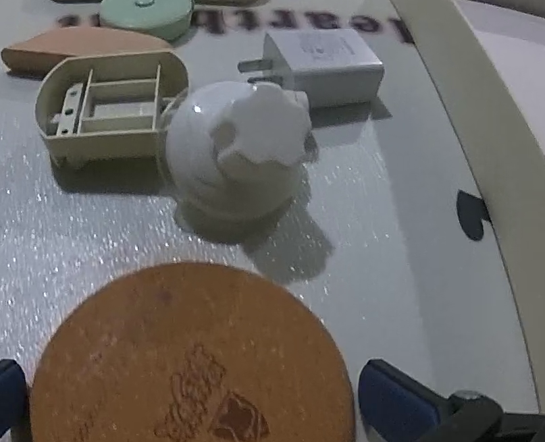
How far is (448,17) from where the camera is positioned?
222 mm

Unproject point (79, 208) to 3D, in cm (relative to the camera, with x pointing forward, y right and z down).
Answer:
(17.9, -7.2, -0.5)

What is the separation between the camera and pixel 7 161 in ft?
0.62

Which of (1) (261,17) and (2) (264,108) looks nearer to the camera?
(2) (264,108)

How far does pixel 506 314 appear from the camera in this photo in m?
0.18

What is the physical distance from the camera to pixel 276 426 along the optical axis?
135 mm

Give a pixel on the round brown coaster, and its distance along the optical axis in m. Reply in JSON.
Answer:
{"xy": [190, 394], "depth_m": 0.136}

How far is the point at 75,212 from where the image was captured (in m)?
0.18

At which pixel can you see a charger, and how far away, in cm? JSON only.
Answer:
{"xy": [322, 67], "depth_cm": 21.0}

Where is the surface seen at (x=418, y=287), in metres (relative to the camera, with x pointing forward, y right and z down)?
(0.179, 0.054, 0.024)

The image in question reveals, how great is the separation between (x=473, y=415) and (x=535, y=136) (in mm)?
115

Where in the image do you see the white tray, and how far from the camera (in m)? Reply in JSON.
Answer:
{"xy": [484, 107], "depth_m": 0.200}

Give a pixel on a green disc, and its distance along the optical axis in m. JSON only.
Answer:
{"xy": [146, 9], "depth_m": 0.240}

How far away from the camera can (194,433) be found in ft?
0.43

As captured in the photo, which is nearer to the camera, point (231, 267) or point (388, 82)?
point (231, 267)

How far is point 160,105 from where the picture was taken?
19.2cm

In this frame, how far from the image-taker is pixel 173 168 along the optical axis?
0.17 meters

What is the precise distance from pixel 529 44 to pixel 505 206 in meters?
0.18

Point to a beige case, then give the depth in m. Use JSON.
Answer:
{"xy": [109, 100], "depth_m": 0.199}

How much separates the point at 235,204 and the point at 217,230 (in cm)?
1.9

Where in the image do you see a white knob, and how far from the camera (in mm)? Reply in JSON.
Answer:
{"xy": [238, 154], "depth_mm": 151}

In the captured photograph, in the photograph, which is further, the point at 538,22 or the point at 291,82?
the point at 538,22

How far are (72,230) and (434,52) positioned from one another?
198 millimetres
